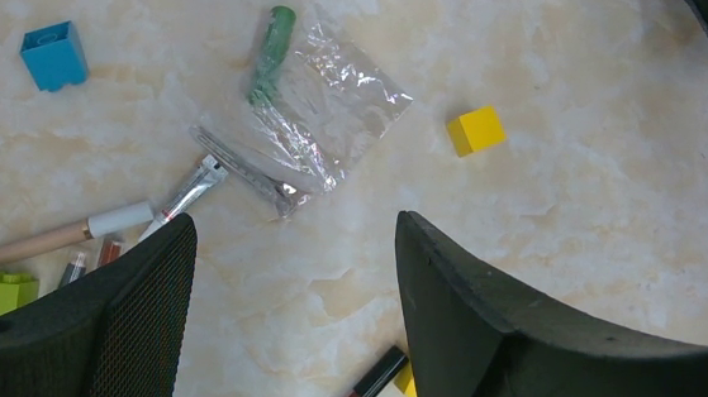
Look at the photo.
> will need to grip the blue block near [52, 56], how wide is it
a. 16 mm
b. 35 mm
b.
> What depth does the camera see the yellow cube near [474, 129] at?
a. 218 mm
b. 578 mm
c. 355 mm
c.
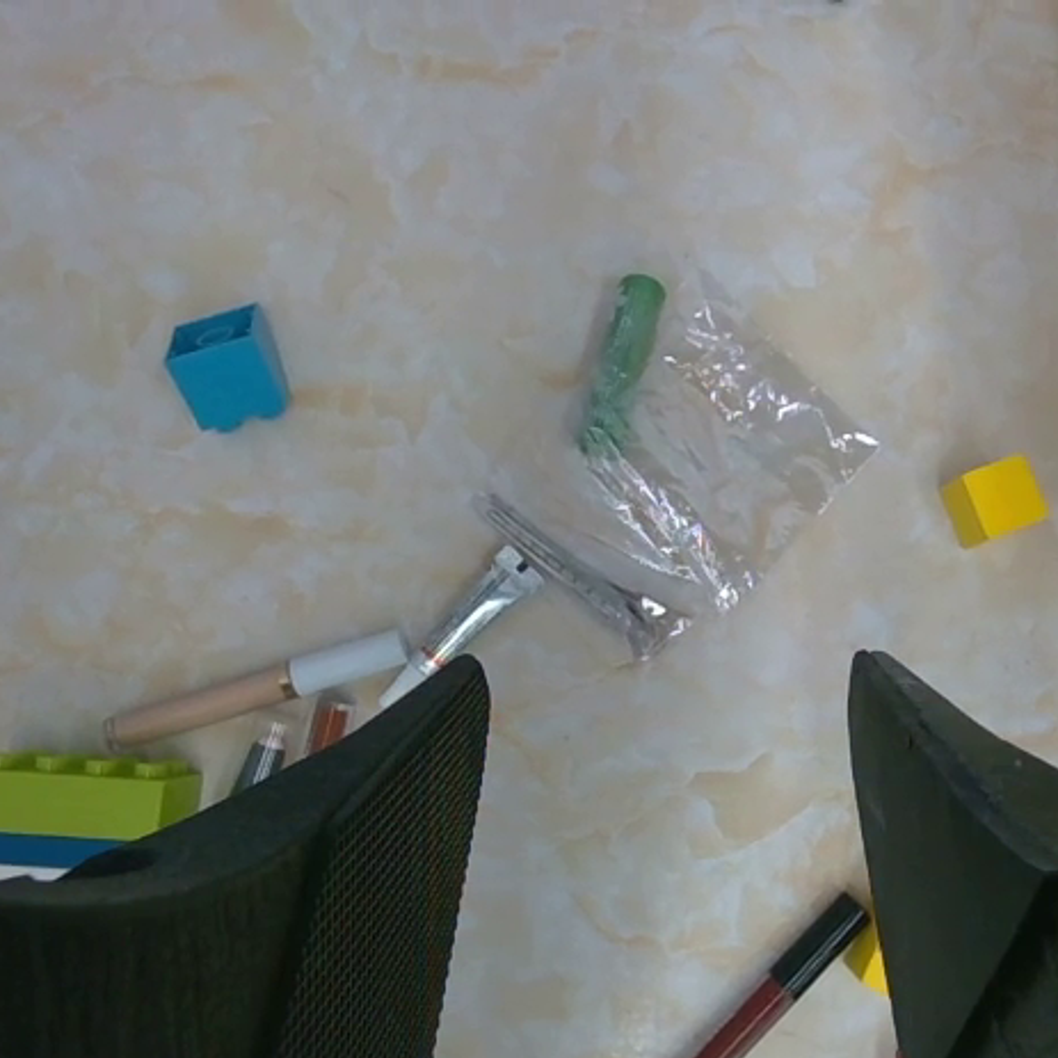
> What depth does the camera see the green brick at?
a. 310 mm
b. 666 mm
a.
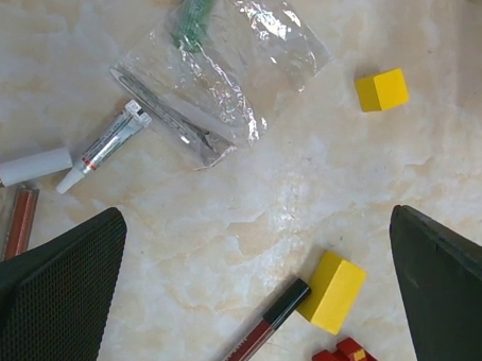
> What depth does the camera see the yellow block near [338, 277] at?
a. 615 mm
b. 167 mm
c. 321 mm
c.
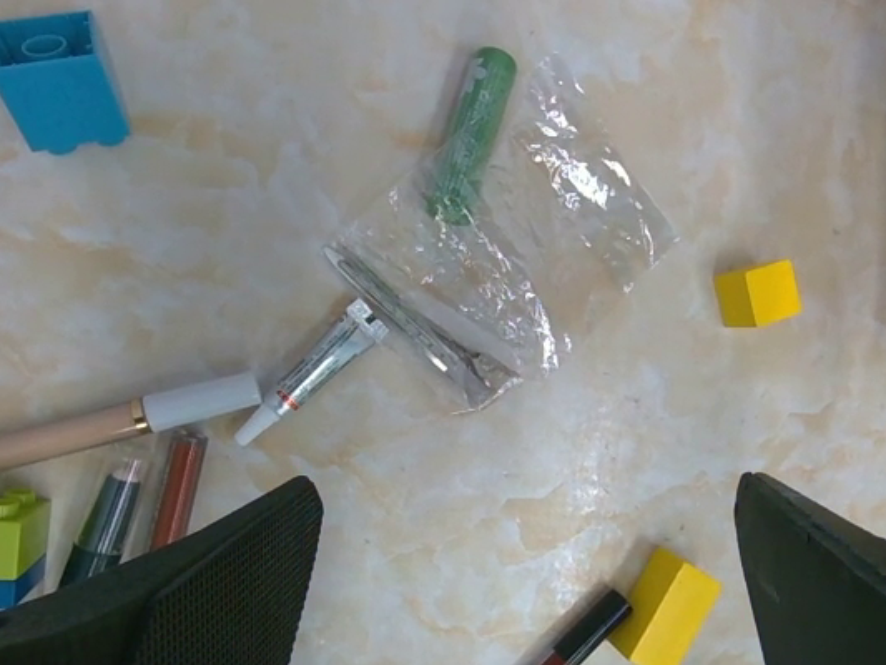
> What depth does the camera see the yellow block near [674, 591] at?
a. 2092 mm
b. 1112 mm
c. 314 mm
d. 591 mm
c.
